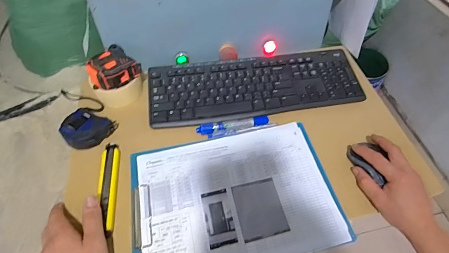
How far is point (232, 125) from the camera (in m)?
0.572
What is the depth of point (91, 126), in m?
0.516
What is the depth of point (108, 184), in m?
0.480
